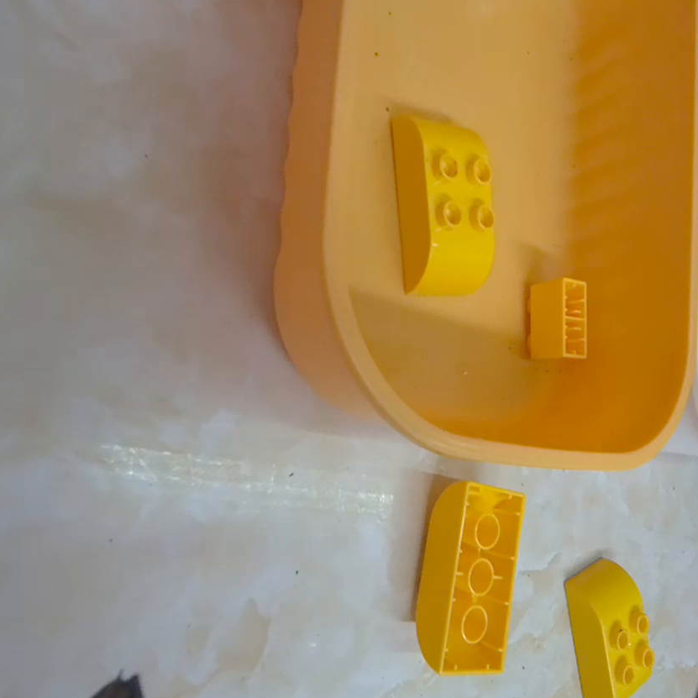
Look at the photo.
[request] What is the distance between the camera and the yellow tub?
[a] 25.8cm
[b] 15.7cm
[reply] [a] 25.8cm
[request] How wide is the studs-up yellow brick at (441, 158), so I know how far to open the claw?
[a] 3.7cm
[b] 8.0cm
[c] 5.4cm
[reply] [a] 3.7cm
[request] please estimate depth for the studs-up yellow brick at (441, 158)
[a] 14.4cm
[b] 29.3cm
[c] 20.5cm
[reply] [c] 20.5cm
